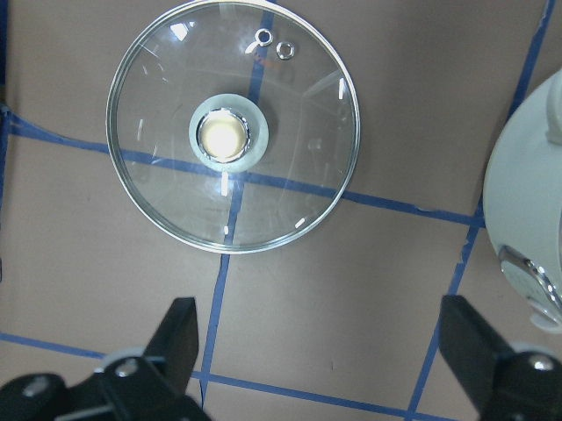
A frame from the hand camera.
the spot at pixel (x=441, y=17) depth estimate - 36.5cm.
the spot at pixel (x=272, y=216) depth estimate - 41.4cm.
shallower of the spot at pixel (x=502, y=224) and the spot at pixel (x=82, y=288) - The spot at pixel (x=502, y=224).
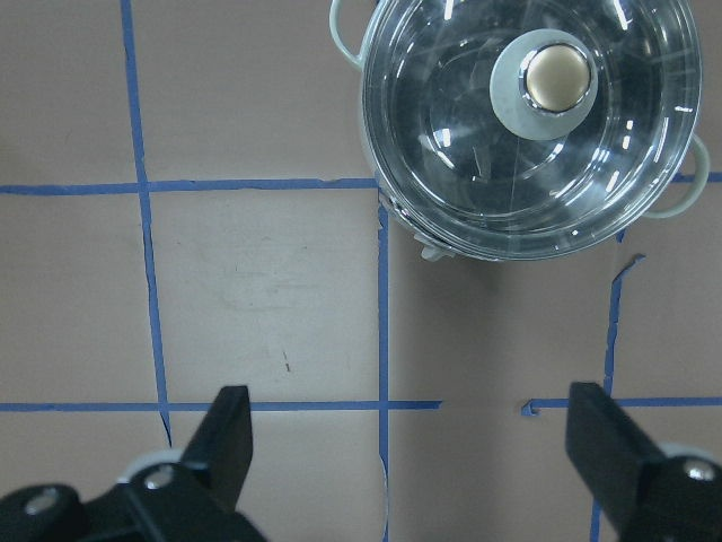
the spot at pixel (x=394, y=78) depth estimate - 39.1cm.
the spot at pixel (x=196, y=218) depth estimate - 53.0cm.
shallower of the spot at pixel (x=302, y=123) and the spot at pixel (x=236, y=497) - The spot at pixel (x=236, y=497).
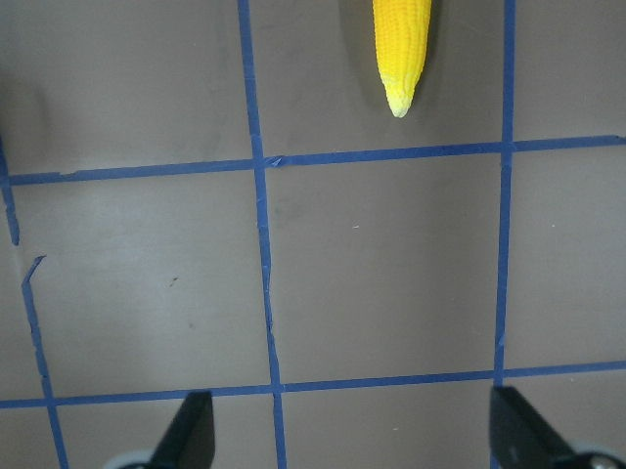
the spot at pixel (x=432, y=21) depth estimate - 40.5cm.
the spot at pixel (x=290, y=437) depth estimate - 50.3cm.
